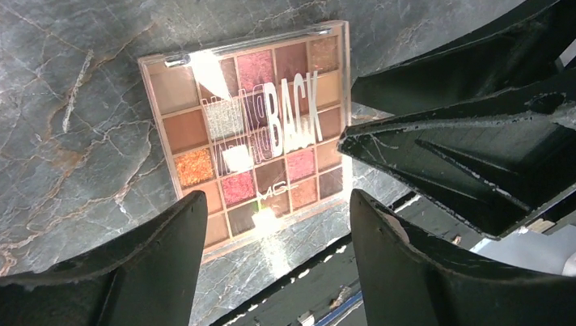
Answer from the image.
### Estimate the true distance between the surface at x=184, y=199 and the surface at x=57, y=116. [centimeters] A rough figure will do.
6

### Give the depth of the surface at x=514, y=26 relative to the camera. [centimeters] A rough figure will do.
15

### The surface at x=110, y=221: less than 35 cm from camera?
yes

